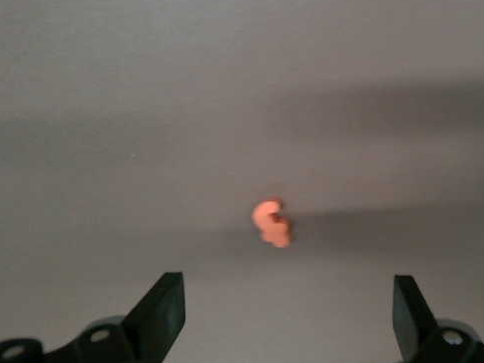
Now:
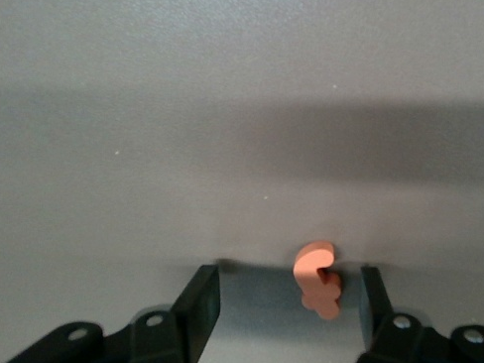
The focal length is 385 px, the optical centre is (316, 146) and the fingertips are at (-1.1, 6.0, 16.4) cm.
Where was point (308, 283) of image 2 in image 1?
[263, 225]
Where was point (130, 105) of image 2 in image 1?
[121, 115]
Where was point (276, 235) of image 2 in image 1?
[237, 197]
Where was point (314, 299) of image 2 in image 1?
[269, 234]
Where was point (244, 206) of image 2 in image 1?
[212, 181]
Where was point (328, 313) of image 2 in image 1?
[281, 243]
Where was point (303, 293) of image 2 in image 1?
[261, 231]
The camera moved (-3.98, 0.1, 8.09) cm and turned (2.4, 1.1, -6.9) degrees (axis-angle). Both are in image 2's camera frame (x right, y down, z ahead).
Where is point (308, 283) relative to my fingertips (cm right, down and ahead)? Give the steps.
Match in image 1: (263, 225)
Lens distortion: small
Corrected for the turn = (263, 225) rotated by (-2.4, -1.1, 6.9) degrees = (245, 235)
Disparity in x = 245 − 308 = -63 px
Pixels from centre = 245 − 316 = -71 px
Depth = (focal length × move right − pixels from centre × move ahead) ÷ disparity = (385 × (-3.98) − (-71) × 8.09) ÷ (-63) = (-1532.3 − (-574.39)) ÷ (-63) = -957.91 ÷ (-63) = 15.2 cm
Right of the camera = (x − centre x) × depth ÷ focal length = (308 − 316) × 15.2 ÷ 385 = -0.3 cm
Down from the camera = (y − centre y) × depth ÷ focal length = (283 − 146) × 15.2 ÷ 385 = 5.4 cm
From the fingertips = (right, down, depth) − fingertips = (-0.3, 5.4, 15.2) − (-1.1, 6.0, 16.4) = (0.8, -0.6, -1.2) cm
Between the fingers? yes
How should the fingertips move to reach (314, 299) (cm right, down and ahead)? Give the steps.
Match in image 1: (269, 234)
Lens distortion: small
Corrected for the turn = (269, 234) rotated by (-2.4, -1.1, 6.9) degrees = (250, 245)
Disparity in x = 250 − 314 = -64 px
Pixels from centre = 250 − 316 = -66 px
Depth = (focal length × move right − pixels from centre × move ahead) ÷ disparity = (385 × (-3.98) − (-66) × 8.09) ÷ (-64) = (-1532.3 − (-533.94)) ÷ (-64) = -998.36 ÷ (-64) = 15.6 cm
Right of the camera = (x − centre x) × depth ÷ focal length = (314 − 316) × 15.6 ÷ 385 = -0.1 cm
Down from the camera = (y − centre y) × depth ÷ focal length = (299 − 146) × 15.6 ÷ 385 = 6.2 cm
From the fingertips = (right, down, depth) − fingertips = (-0.1, 6.2, 15.6) − (-1.1, 6.0, 16.4) = (1.0, 0.2, -0.8) cm
Between the fingers? yes
